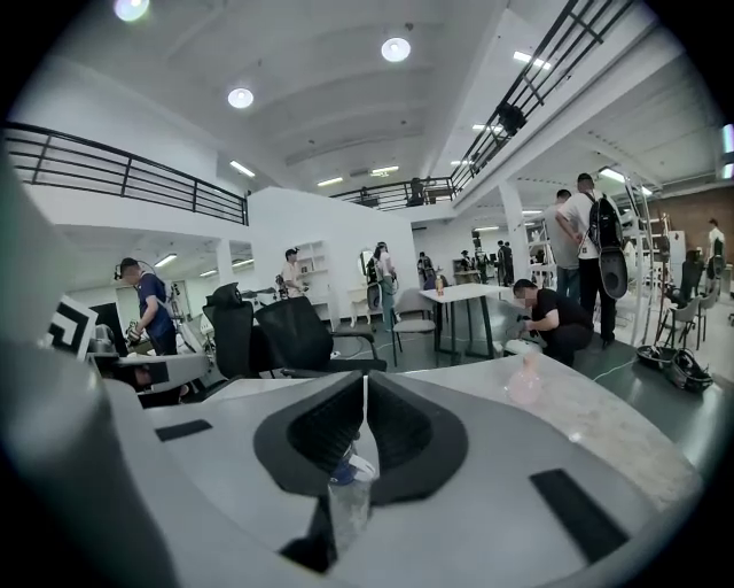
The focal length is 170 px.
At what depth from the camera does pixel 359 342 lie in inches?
102.53

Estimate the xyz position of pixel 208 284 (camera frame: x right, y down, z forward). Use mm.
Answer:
(-6476, -260, 5575)

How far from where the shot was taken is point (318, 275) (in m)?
3.639

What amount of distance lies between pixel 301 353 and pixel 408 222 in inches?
130.91

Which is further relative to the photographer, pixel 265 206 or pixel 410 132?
pixel 410 132

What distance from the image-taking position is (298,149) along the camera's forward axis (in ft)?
16.654

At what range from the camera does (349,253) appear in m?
3.550

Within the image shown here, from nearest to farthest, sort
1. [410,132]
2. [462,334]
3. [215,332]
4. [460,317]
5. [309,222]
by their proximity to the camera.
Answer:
[215,332]
[462,334]
[460,317]
[309,222]
[410,132]

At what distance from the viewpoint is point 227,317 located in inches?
38.95

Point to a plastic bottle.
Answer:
[342,501]

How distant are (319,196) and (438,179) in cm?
365.1

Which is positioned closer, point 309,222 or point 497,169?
point 497,169

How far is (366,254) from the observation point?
11.601 feet

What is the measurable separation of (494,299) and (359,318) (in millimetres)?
3396

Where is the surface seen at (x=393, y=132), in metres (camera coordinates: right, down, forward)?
(0.892, -5.461, 4.756)

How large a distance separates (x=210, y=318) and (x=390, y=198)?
5.472 meters

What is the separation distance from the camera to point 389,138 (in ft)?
16.426

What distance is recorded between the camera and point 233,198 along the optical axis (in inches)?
151.53
